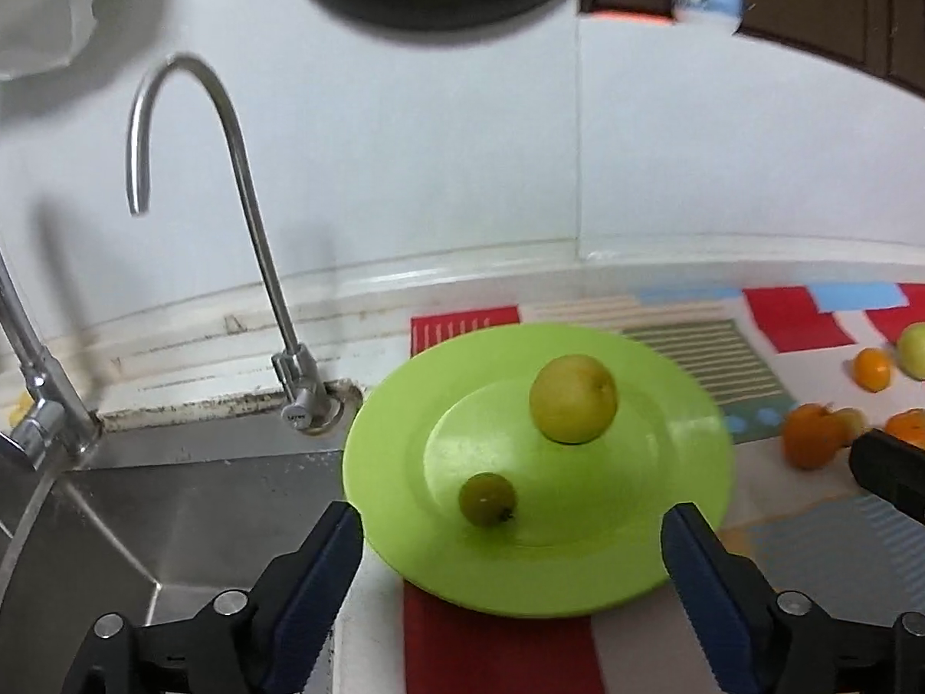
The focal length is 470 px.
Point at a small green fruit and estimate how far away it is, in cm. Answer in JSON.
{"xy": [487, 498], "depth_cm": 21.8}
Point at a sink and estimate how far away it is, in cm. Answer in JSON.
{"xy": [135, 516], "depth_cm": 26.4}
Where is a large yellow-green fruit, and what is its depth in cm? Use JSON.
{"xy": [573, 397], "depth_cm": 26.3}
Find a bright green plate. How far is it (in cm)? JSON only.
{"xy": [679, 478], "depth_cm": 24.0}
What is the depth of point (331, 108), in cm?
28.0
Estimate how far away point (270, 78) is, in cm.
25.5
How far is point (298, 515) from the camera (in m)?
0.27
